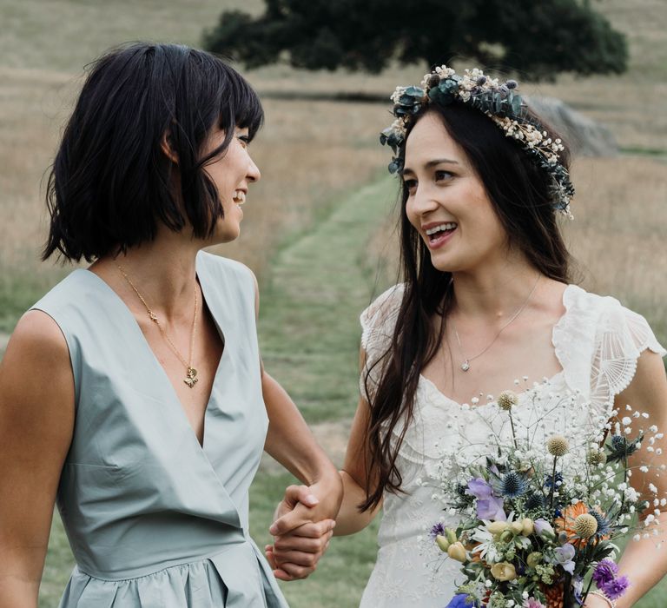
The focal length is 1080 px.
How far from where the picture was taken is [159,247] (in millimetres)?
2539

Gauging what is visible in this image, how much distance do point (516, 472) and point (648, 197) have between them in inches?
683

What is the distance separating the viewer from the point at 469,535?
2238mm

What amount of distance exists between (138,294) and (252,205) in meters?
14.7

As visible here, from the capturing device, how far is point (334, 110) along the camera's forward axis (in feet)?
121

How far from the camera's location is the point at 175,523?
239cm

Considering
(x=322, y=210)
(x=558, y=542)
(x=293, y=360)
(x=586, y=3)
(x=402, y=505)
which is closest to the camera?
(x=558, y=542)

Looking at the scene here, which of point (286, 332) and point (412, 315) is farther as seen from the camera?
point (286, 332)

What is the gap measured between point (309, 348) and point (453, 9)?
4171 cm

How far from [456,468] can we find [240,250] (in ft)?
35.4

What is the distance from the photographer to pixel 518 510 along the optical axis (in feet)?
7.06

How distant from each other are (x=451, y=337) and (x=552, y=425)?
599 mm

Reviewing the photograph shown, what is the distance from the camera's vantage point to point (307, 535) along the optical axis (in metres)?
2.85

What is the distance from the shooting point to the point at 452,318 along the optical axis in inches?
123

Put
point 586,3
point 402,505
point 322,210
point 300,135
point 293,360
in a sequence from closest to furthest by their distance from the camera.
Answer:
point 402,505, point 293,360, point 322,210, point 300,135, point 586,3

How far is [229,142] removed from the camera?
2.51m

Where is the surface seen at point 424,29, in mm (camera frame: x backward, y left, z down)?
(-50531, -4259, -12860)

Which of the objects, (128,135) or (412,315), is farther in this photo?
(412,315)

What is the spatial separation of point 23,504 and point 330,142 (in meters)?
26.1

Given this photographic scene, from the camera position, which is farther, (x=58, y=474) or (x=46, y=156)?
(x=46, y=156)

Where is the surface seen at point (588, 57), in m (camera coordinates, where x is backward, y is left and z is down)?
(-49.38, -11.69, -11.29)

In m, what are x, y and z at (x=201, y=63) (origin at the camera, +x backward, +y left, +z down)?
(-2.49, 0.31, -0.56)

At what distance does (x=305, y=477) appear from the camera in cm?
297
